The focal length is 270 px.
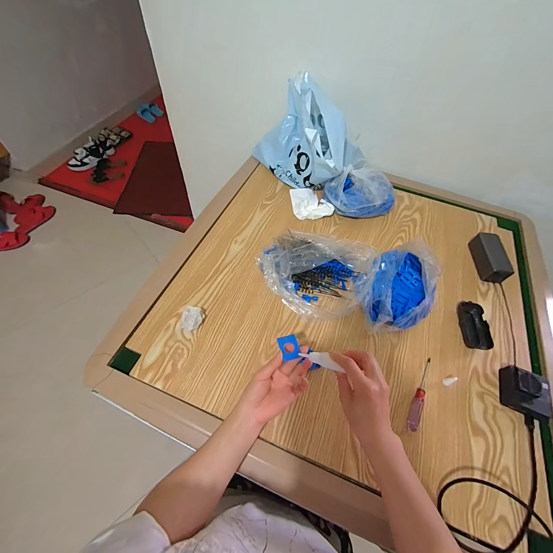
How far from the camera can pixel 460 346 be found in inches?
23.48

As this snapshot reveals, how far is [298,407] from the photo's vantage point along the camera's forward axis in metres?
0.51

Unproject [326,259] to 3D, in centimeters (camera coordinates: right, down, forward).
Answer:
(12.2, -4.1, 65.7)

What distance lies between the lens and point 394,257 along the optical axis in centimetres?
65.4

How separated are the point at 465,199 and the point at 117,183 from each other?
2157 millimetres

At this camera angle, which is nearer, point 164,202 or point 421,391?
point 421,391

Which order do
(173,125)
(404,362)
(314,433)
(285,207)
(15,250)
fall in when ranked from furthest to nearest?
(15,250) > (173,125) > (285,207) > (404,362) > (314,433)

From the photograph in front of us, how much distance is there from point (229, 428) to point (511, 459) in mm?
505

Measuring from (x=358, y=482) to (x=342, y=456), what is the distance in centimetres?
4.2

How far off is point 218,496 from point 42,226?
204.4 centimetres

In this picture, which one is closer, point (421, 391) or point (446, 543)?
point (446, 543)

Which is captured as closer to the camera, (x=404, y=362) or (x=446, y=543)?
(x=446, y=543)

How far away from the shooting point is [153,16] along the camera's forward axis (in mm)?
862

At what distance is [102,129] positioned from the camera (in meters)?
2.24

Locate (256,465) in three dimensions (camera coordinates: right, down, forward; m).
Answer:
(-0.033, 0.320, 0.459)

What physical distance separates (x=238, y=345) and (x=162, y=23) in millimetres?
1051

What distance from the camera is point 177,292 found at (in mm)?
623

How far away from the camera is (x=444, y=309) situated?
641mm

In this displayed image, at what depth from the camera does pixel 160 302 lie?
23.94 inches

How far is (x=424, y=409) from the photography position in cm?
51.7

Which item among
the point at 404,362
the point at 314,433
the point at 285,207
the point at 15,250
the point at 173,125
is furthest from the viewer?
the point at 15,250

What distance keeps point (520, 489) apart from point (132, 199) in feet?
7.38

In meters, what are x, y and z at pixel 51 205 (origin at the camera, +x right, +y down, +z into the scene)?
(-1.533, -0.484, 1.849)
